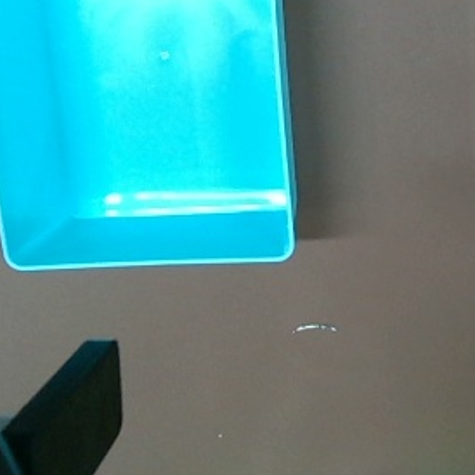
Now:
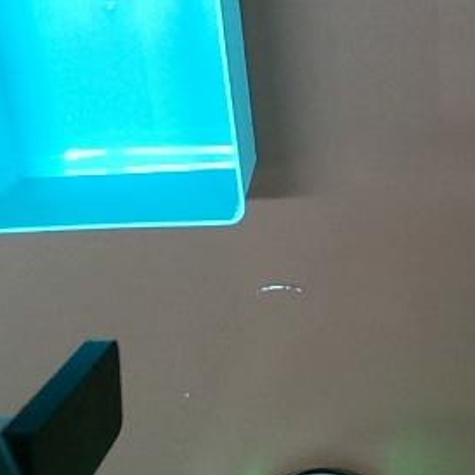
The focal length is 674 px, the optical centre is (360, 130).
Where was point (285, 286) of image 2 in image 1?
[320, 326]
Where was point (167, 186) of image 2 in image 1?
[213, 226]
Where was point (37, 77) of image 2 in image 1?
[91, 122]
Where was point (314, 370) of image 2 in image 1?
[346, 409]
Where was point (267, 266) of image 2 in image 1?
[304, 305]
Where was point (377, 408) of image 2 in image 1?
[406, 448]
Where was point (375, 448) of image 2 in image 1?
out of view
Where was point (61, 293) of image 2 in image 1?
[102, 332]
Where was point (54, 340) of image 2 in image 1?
hidden
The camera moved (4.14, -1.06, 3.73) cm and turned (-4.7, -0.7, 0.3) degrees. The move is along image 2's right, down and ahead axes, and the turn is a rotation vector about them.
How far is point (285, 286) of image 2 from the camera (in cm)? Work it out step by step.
In image 1: (320, 326)
Lens distortion: small
Corrected for the turn = (320, 326) rotated by (4.7, 0.7, -0.3) degrees = (330, 267)
Disparity in x = 330 - 285 = 45 px
Pixels from centre = 330 - 360 = -30 px
Depth = (focal length × move right - pixels from centre × move ahead) / disparity = (674 × 4.14 - (-30) × 3.73) / 45 = (2790.36 - (-111.9)) / 45 = 2902.26 / 45 = 64.5 cm
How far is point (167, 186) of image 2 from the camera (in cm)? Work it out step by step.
In image 1: (213, 226)
Lens distortion: small
Corrected for the turn = (213, 226) rotated by (4.7, 0.7, -0.3) degrees = (223, 171)
Disparity in x = 223 - 167 = 56 px
Pixels from centre = 223 - 360 = -137 px
Depth = (focal length × move right - pixels from centre × move ahead) / disparity = (674 × 4.14 - (-137) × 3.73) / 56 = (2790.36 - (-511.01)) / 56 = 3301.37 / 56 = 59.0 cm
